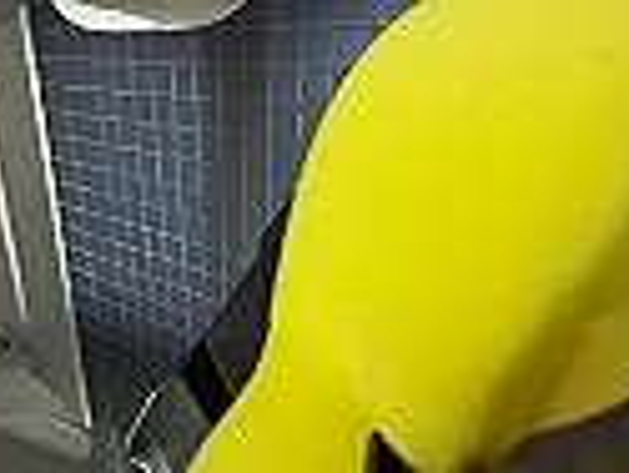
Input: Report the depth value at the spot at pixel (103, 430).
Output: 121.8 cm
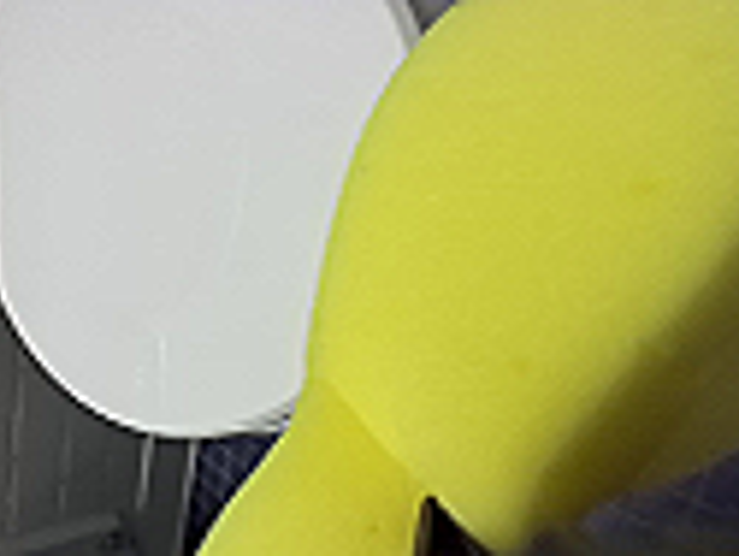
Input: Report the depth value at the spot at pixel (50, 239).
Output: 41.7 cm
